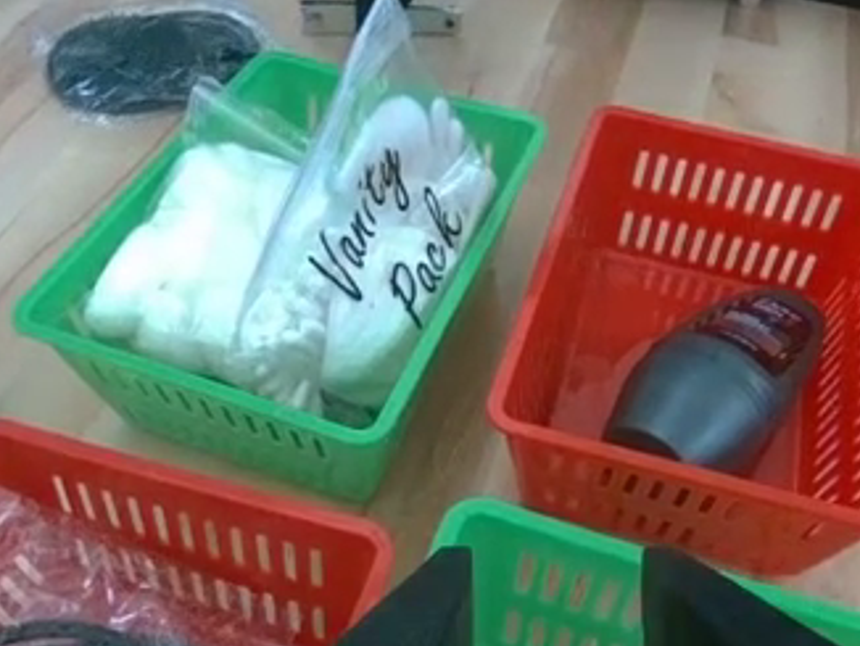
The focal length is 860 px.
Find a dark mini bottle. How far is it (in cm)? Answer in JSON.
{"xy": [710, 388], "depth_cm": 25.0}
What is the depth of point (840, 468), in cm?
25.8
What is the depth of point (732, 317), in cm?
27.8
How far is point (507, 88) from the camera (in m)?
0.410
